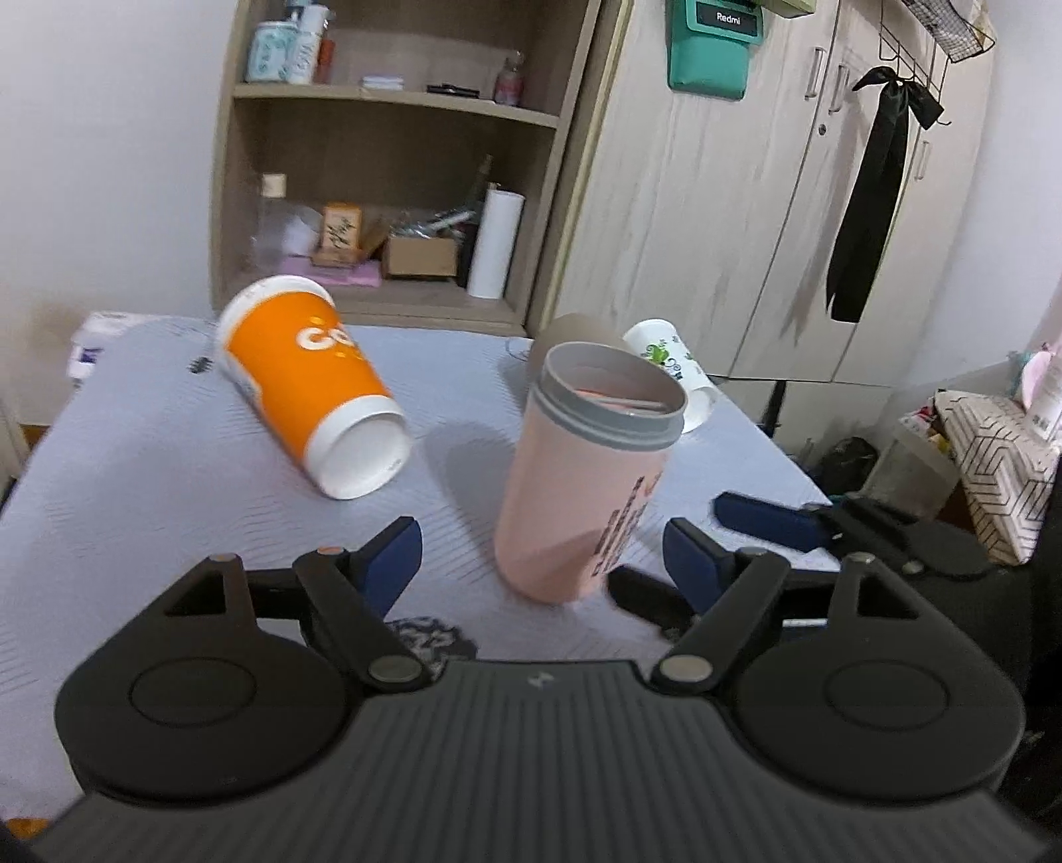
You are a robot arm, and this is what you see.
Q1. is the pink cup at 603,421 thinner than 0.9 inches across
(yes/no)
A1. No

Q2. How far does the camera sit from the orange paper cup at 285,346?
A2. Roughly 9.9 inches

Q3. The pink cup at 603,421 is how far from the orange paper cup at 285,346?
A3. Roughly 7.3 inches

